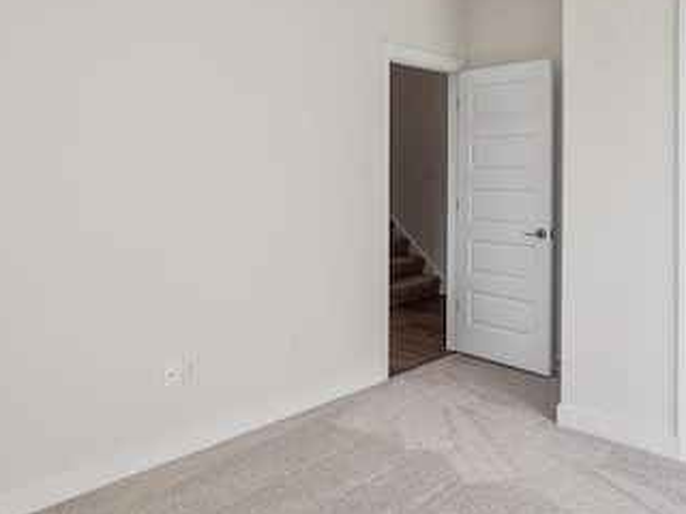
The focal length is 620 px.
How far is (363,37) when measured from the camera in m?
3.73

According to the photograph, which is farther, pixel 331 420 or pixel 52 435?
pixel 331 420

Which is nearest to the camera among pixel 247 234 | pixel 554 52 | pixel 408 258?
pixel 247 234

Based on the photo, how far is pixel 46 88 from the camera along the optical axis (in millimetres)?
2613

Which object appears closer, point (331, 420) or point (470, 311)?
point (331, 420)

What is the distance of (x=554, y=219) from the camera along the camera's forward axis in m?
3.92

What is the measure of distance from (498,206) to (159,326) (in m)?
2.32

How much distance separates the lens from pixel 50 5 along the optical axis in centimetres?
260

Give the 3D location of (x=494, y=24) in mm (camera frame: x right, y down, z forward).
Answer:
(1098, -1669, 4238)

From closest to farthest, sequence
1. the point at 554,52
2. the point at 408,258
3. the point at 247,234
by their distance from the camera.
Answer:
the point at 247,234, the point at 554,52, the point at 408,258

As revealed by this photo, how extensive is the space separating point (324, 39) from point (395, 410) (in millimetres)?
2158

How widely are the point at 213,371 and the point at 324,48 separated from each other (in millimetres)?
1876

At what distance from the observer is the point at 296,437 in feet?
10.6

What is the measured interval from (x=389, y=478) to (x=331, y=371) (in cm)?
109

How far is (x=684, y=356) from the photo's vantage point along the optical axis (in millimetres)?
2677

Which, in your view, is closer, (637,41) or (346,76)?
(637,41)

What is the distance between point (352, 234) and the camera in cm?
381

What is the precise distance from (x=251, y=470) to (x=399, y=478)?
675mm

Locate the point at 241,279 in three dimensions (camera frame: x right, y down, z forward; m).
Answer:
(-0.50, 0.11, 3.31)

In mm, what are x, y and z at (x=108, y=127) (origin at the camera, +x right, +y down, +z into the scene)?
(-985, -565, 2789)

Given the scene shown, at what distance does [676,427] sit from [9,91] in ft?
10.4

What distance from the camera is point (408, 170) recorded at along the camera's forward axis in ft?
24.0

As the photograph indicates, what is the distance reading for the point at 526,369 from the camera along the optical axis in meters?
4.12
